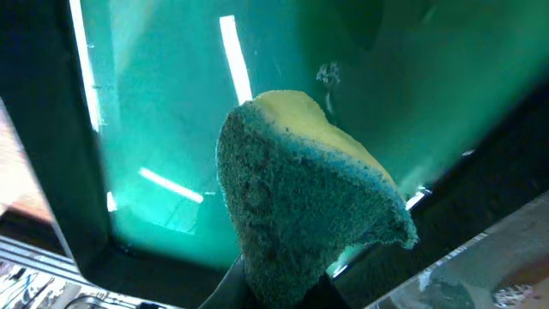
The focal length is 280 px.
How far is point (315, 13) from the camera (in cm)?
9.8
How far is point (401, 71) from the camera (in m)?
0.108
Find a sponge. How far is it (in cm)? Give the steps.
Pixel: (313, 198)
Edge pixels: (254, 99), (334, 260)
Apparent span = √((334 − 254)² + (260 − 99)²) = 180 px
Real span ≈ 4.6 cm
Depth = focal length × real span ÷ apparent span = 280 × 4.6 ÷ 180 = 7.2 cm
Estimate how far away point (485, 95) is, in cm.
11.0
